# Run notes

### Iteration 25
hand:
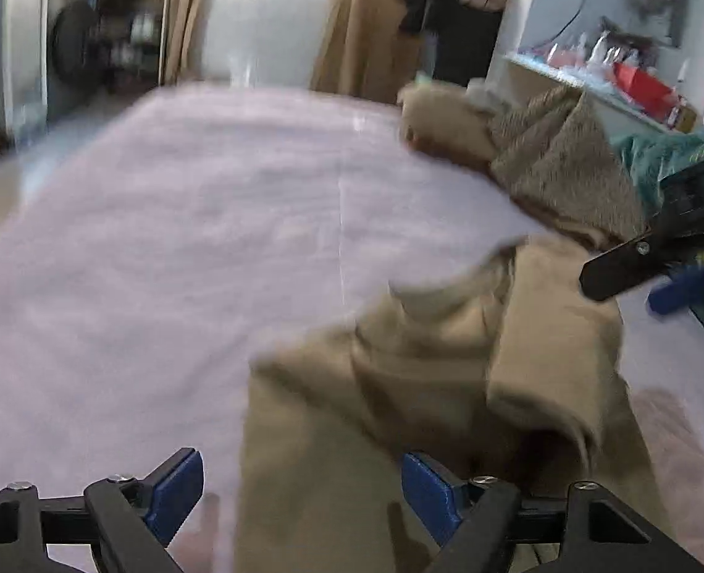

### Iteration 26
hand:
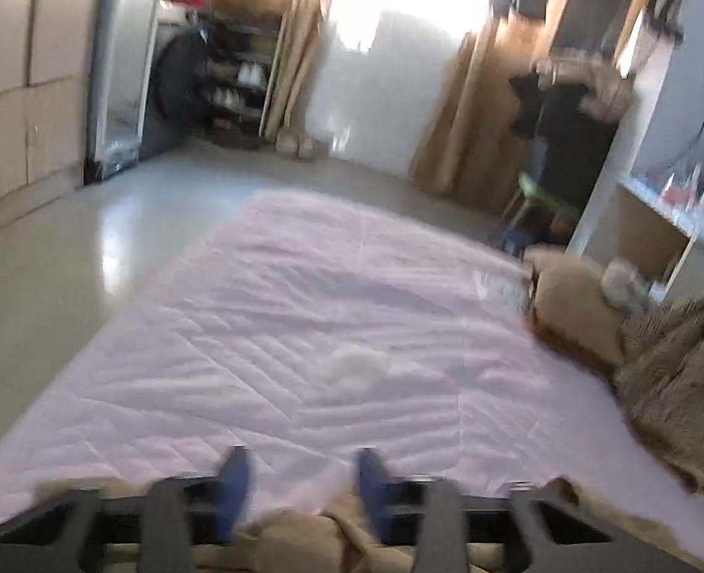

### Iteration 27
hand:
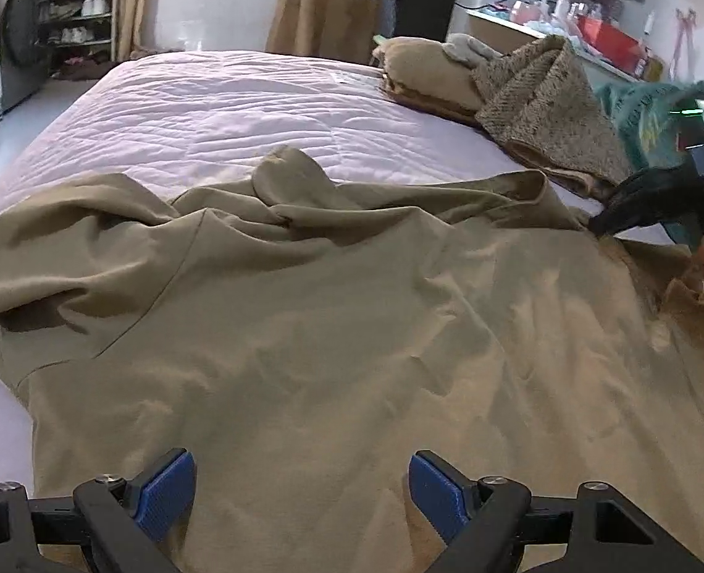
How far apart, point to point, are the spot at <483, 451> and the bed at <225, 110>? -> Roughly 40.4 cm
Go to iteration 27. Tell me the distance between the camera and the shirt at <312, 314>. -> Roughly 23.0 cm
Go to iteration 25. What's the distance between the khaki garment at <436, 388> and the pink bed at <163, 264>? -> Roughly 21.3 cm
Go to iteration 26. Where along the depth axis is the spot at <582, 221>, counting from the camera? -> Roughly 181.9 cm
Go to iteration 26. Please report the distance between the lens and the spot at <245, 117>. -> Roughly 282.4 cm
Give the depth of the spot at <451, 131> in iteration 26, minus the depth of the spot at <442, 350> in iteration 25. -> 247.7 cm
